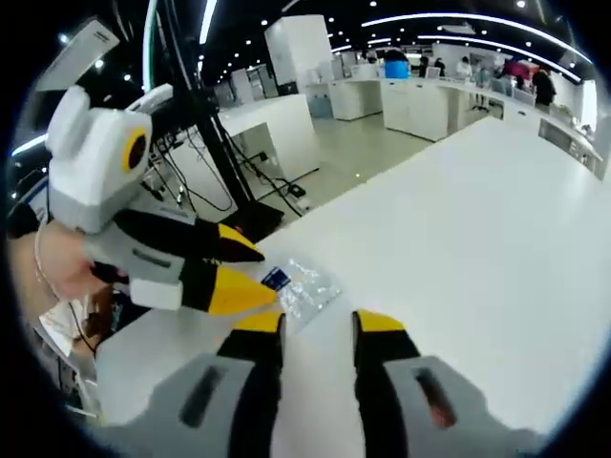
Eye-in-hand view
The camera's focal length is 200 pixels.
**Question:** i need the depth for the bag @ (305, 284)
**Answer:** Approx. 0.15m

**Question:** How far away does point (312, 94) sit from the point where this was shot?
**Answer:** Approx. 3.19m

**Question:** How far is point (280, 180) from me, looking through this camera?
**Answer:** Approx. 1.85m

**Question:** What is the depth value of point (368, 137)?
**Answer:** Approx. 2.31m

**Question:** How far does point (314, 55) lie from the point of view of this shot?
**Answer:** Approx. 2.76m

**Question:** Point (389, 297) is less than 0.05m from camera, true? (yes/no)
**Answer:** No

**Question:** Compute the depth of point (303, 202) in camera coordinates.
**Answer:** Approx. 1.56m

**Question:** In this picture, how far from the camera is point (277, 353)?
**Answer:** Approx. 0.08m

